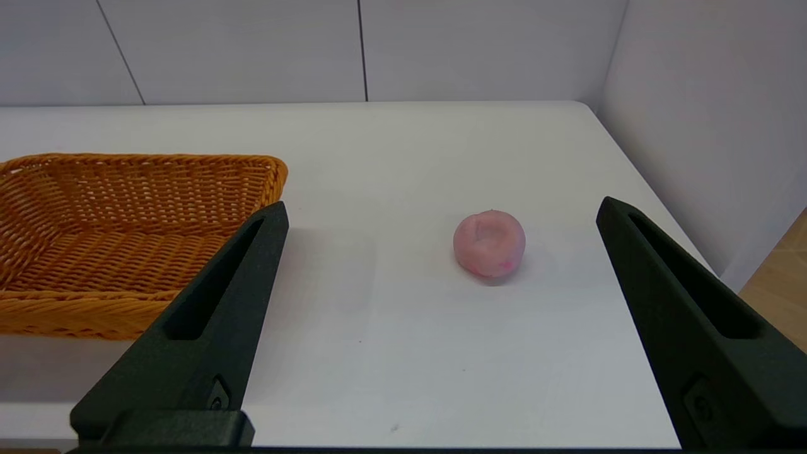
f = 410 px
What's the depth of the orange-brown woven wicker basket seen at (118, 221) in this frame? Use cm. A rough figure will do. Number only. 41
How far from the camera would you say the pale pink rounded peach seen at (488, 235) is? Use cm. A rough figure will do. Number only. 34
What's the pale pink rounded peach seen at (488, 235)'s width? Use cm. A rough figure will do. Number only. 6
